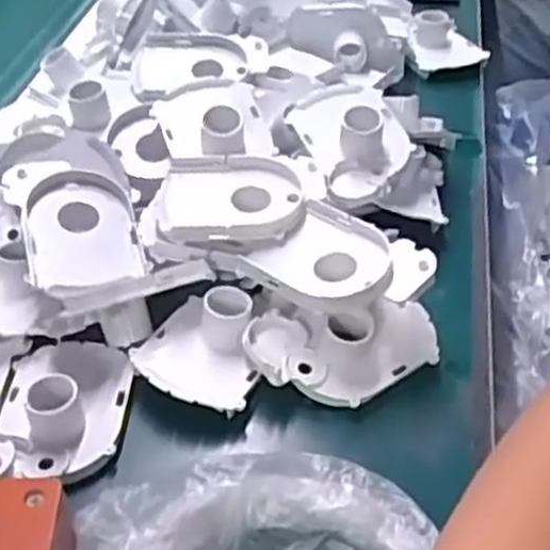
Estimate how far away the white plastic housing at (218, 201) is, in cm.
51.6
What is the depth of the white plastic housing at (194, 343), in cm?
47.5
